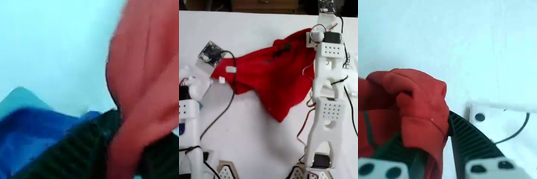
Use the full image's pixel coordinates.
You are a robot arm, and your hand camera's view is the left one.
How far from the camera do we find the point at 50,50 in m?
0.287

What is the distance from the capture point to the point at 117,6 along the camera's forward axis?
0.853ft

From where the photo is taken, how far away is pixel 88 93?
0.268m

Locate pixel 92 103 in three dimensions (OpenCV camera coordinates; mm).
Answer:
(2, 10, 266)

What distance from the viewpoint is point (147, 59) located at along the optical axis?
13.5 cm

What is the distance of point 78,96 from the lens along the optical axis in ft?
0.893

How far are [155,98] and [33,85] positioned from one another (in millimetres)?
182

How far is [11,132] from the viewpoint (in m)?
0.282

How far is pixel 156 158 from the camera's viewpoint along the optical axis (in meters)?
0.112

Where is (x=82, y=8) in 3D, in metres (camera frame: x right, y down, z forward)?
(-0.005, -0.057, 0.275)

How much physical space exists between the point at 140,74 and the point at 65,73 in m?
0.148

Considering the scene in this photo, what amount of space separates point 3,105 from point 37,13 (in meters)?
0.071

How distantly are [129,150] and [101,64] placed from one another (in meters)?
0.148

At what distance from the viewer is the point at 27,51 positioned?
0.299 metres

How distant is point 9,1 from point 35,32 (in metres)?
0.038

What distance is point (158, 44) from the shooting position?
5.32 inches

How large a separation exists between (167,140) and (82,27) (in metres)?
0.168

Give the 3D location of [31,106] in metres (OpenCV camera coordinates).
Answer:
(-0.039, 0.011, 0.276)
